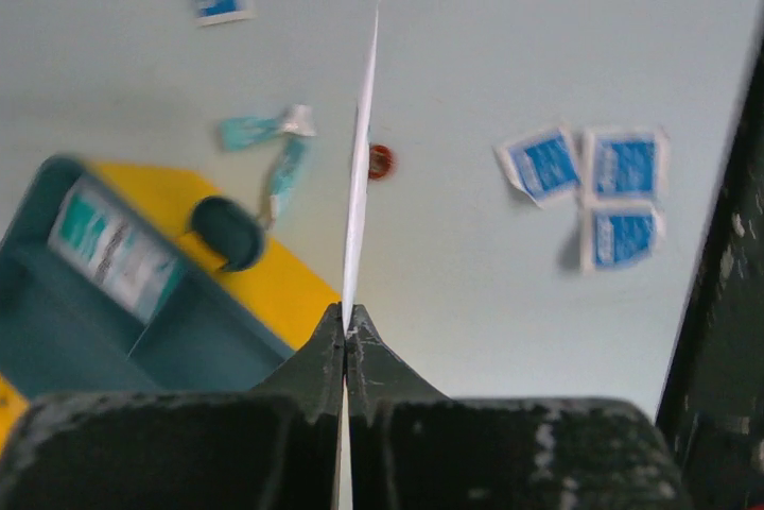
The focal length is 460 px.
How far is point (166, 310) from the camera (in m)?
0.271
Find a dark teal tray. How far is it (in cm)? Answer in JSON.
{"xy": [50, 329], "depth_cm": 30.9}
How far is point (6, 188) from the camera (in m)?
0.432
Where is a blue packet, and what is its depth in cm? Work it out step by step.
Position in the image: (538, 158)
Edge pixels: (509, 179), (575, 156)
Span in the image = sqrt((575 - 509)^2 + (179 - 156)^2) = 70 px
Real span ≈ 4.5 cm
Distance from the camera = focal length * real span / span in the image = 460 * 4.5 / 70 = 29.6 cm
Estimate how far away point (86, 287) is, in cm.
28.9
